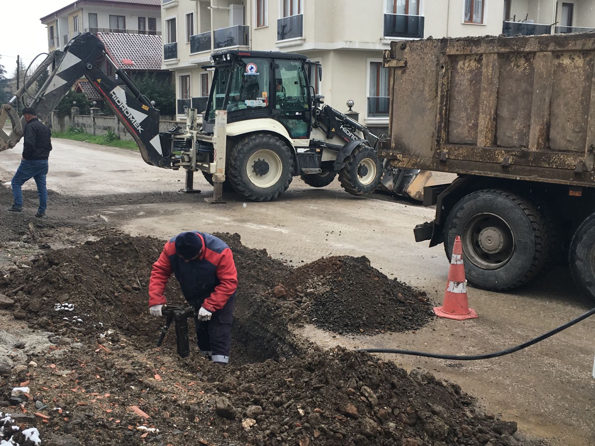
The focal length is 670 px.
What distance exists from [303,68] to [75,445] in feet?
36.8

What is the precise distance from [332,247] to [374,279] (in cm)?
278

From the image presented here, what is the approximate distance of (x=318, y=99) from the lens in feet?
46.4

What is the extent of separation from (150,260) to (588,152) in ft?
16.2

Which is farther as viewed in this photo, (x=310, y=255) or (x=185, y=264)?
(x=310, y=255)

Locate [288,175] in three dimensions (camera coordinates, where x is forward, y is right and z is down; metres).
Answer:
(13.77, -0.18, -0.97)

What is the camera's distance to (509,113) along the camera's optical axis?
7300mm

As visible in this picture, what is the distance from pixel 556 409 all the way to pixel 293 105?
1000 centimetres

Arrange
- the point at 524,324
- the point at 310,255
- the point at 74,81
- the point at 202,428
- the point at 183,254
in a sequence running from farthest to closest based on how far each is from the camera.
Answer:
the point at 74,81, the point at 310,255, the point at 524,324, the point at 183,254, the point at 202,428

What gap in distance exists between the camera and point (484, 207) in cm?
764

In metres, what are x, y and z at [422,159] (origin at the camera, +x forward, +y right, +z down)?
(8.10, 1.49, -0.76)

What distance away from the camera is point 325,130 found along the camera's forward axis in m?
14.4

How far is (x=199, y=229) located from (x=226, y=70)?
4180 millimetres

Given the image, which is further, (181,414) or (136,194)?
(136,194)

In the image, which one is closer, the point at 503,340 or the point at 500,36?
the point at 503,340

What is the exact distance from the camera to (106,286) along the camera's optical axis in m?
7.14

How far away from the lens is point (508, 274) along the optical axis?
24.4 feet

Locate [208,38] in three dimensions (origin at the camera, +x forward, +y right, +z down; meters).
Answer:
(33.60, -4.48, -9.28)

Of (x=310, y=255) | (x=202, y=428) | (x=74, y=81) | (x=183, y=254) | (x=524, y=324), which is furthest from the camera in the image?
(x=74, y=81)

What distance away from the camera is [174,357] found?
5244 millimetres

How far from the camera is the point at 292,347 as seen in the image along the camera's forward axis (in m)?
6.03

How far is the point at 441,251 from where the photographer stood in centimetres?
975

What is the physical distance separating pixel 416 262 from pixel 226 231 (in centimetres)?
324
